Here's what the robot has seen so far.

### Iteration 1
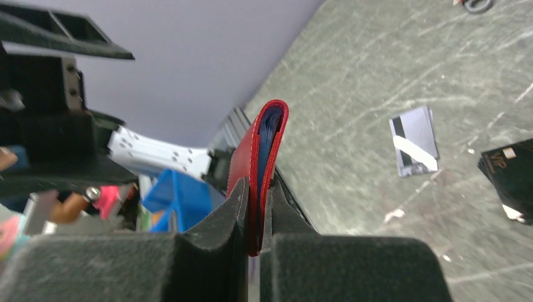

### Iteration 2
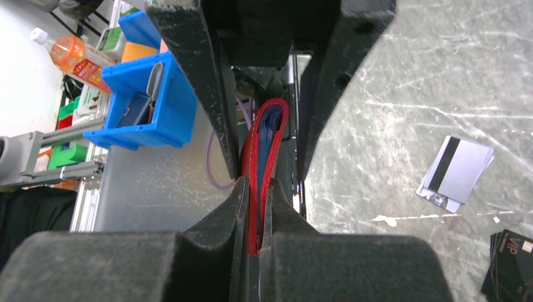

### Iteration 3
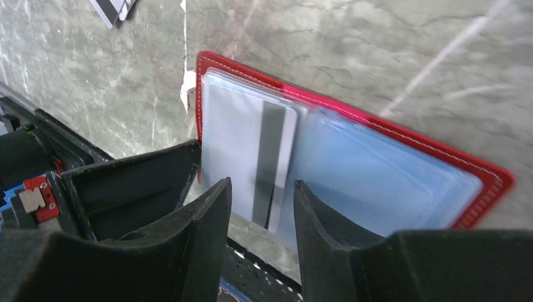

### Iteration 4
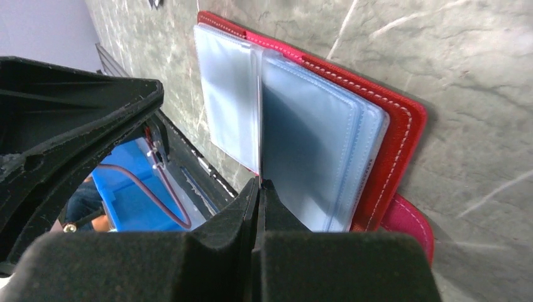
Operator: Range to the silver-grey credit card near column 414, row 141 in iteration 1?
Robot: 414 mm
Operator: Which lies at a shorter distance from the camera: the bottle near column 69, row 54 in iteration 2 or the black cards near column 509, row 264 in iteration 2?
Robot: the black cards
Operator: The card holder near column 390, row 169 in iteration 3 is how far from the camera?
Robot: 124 mm
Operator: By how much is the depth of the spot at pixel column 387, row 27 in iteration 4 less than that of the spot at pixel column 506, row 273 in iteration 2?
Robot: 237 mm
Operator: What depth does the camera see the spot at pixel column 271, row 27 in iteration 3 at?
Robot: 129 mm
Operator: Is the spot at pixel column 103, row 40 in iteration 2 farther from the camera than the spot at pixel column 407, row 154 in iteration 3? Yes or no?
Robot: yes
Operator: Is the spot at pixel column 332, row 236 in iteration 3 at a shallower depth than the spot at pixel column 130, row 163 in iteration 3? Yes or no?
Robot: yes
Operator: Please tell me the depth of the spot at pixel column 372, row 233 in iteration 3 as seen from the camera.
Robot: 75 mm
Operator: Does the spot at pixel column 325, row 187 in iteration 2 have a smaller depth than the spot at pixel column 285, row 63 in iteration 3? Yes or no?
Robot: no
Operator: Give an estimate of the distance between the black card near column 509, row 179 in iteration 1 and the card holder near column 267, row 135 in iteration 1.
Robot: 338 mm
